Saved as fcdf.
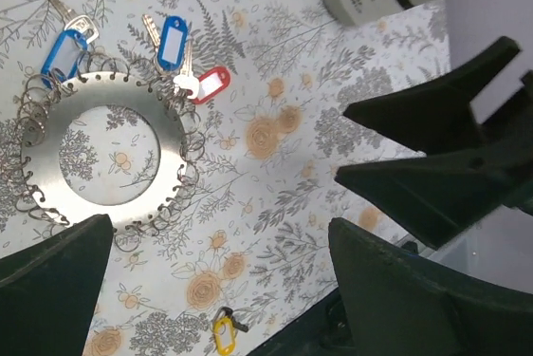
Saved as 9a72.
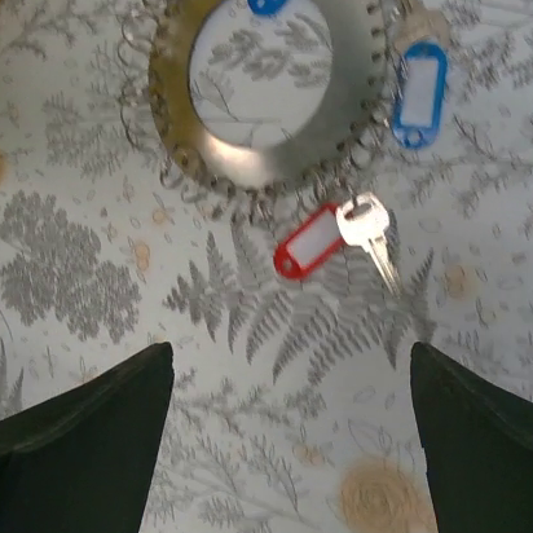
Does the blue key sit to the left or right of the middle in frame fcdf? Left
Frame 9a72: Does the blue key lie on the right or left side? Right
